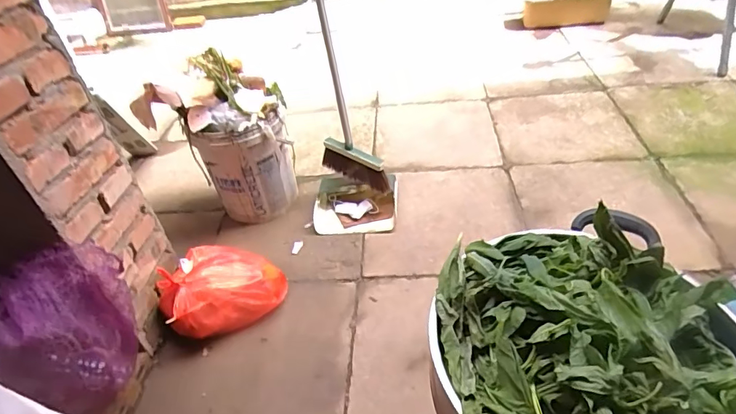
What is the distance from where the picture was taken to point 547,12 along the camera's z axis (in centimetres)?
254.2

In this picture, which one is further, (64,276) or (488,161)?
(488,161)

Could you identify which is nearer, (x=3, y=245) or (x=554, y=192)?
(x=3, y=245)

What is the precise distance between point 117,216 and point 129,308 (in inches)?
8.37

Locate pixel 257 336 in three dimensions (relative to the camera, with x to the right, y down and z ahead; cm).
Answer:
(-29.7, 34.6, 117.7)

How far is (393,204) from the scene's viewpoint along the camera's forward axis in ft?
4.847

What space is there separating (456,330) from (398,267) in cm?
83.7

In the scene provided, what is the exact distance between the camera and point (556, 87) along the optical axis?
2.036 m

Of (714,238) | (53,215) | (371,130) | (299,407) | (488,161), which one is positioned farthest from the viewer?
(371,130)

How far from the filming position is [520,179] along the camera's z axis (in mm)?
1532

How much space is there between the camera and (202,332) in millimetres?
1117

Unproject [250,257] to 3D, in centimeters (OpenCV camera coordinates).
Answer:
(-33.0, 14.0, 123.0)

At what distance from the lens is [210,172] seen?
4.714 ft

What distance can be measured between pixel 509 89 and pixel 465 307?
5.854 ft

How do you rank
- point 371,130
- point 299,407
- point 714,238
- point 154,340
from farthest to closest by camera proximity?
point 371,130
point 714,238
point 154,340
point 299,407

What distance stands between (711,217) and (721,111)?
0.701 metres

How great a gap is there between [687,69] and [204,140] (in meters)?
2.117

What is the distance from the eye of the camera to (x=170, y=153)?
1.967m

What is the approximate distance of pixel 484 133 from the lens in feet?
5.945

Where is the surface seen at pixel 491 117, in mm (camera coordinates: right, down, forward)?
(516, -377, 1863)

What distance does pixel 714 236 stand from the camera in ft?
4.276

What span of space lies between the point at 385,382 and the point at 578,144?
1195mm

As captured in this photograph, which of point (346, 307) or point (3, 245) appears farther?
point (346, 307)
